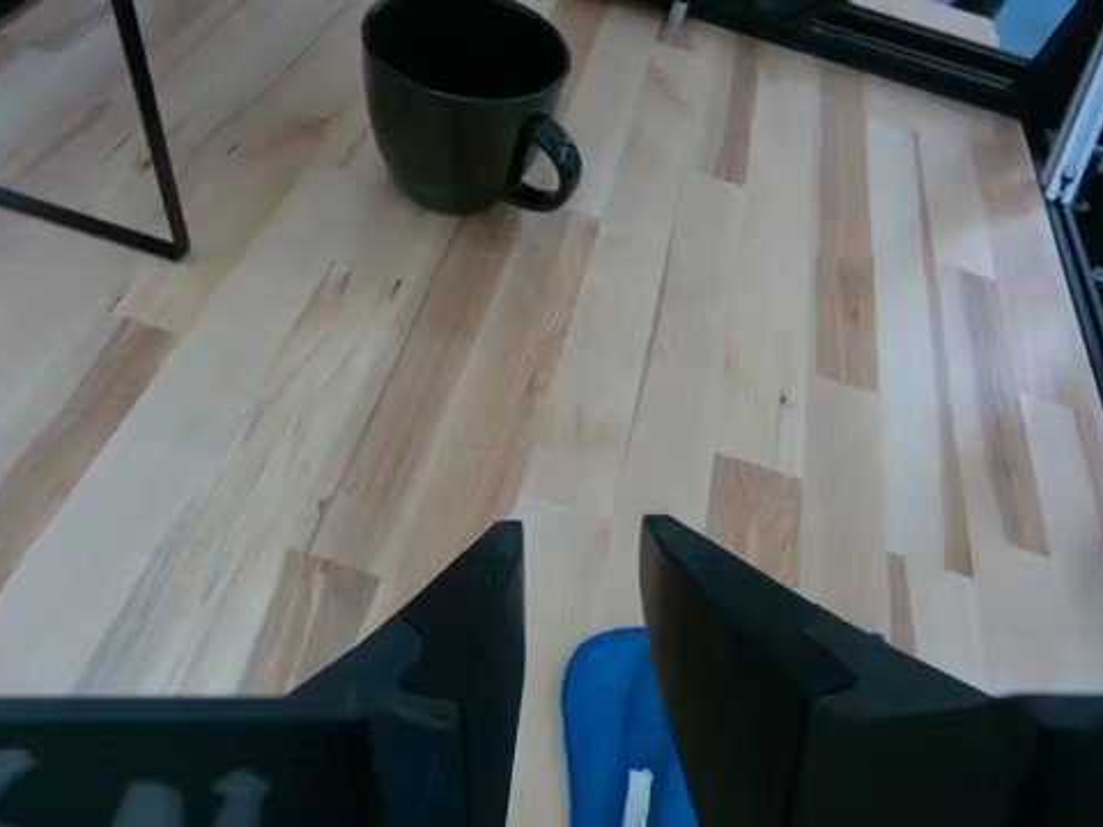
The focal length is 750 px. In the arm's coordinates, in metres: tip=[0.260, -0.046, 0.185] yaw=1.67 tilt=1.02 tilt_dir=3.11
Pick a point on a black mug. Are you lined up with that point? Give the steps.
Black mug: at (465, 56)
Where the gripper would land, going straight down: (423, 805)
Error right in the image: about -0.012 m, ignoring height (the point only appears right of the landing spot because of the viewpoint)
Error up in the image: about 0.387 m
Image right, in the arm's axes = (cos(yaw), sin(yaw)) = (cos(1.67), sin(1.67)) = (-0.099, 0.995)
Image up, in the arm's axes = (-sin(yaw), cos(yaw)) = (-0.995, -0.099)
Move = error right * image right + error up * image up = -0.012 * (-0.099, 0.995) + 0.387 * (-0.995, -0.099) = (-0.384, -0.050) m
Goal = tip + move = (0.260, -0.046) + (-0.384, -0.050) = (-0.124, -0.096) m
Distance to move = sqrt((-0.384)^2 + (-0.050)^2) = 0.387 m
Lined up (within 0.02 m)? 0.387 >= 0.02, so no
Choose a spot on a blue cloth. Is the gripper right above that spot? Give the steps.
Blue cloth: at (619, 736)
Where the gripper would land, going straight down: (423, 805)
Error right in the image: about 0.071 m
Error up in the image: about 0.025 m
Image right, in the arm's axes = (cos(yaw), sin(yaw)) = (cos(1.67), sin(1.67)) = (-0.099, 0.995)
Image up, in the arm's axes = (-sin(yaw), cos(yaw)) = (-0.995, -0.099)
Move = error right * image right + error up * image up = 0.071 * (-0.099, 0.995) + 0.025 * (-0.995, -0.099) = (-0.032, 0.068) m
Goal = tip + move = (0.260, -0.046) + (-0.032, 0.068) = (0.228, 0.022) m
Distance to move = sqrt((-0.032)^2 + 0.068^2) = 0.075 m
Lined up (within 0.02 m)? 0.075 >= 0.02, so no
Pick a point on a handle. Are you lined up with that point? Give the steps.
Handle: at (545, 136)
Where the gripper would land, going straight down: (423, 805)
Error right in the image: about 0.032 m
Error up in the image: about 0.306 m
Image right, in the arm's axes = (cos(yaw), sin(yaw)) = (cos(1.67), sin(1.67)) = (-0.099, 0.995)
Image up, in the arm's axes = (-sin(yaw), cos(yaw)) = (-0.995, -0.099)
Move = error right * image right + error up * image up = 0.032 * (-0.099, 0.995) + 0.306 * (-0.995, -0.099) = (-0.308, 0.002) m
Goal = tip + move = (0.260, -0.046) + (-0.308, 0.002) = (-0.048, -0.044) m
Distance to move = sqrt((-0.308)^2 + 0.002^2) = 0.308 m
Lined up (within 0.02 m)? 0.308 >= 0.02, so no
